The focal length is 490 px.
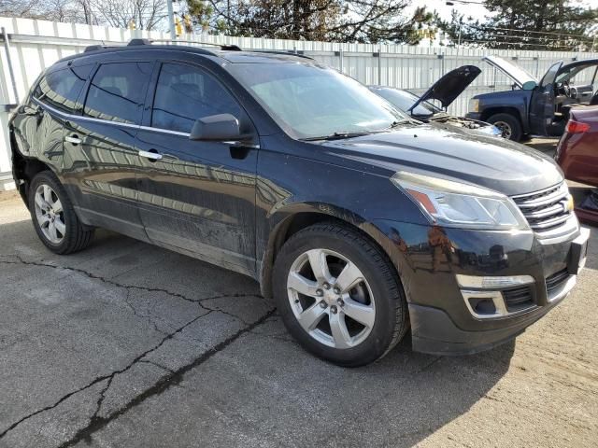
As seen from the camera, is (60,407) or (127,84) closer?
(60,407)

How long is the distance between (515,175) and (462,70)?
3.60 meters

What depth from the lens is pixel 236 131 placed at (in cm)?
295

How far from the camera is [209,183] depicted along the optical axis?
3.26 meters

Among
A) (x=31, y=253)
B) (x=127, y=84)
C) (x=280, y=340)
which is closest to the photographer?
(x=280, y=340)

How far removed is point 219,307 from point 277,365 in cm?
91

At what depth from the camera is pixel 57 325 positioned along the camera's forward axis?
3441 mm

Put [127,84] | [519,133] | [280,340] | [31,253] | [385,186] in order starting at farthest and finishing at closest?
[519,133] → [31,253] → [127,84] → [280,340] → [385,186]

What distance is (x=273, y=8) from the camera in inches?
883

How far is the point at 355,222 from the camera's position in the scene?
8.46 feet

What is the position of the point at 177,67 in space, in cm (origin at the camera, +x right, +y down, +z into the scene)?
(-88, -113, 355)

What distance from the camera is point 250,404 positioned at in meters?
2.56

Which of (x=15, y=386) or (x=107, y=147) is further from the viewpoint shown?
(x=107, y=147)

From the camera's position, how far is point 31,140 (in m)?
4.74

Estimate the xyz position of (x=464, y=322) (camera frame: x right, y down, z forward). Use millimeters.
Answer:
(820, 487, 2438)

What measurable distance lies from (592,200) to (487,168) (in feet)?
12.4

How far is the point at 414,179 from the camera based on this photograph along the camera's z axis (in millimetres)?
2510

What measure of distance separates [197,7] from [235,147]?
20.3 metres

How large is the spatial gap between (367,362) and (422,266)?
2.27 feet

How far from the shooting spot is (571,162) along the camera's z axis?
5.71 meters

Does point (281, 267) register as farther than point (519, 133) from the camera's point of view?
No

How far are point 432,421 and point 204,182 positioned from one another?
1993 millimetres

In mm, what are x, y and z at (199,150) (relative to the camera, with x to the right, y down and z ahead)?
(-663, -489, 3285)
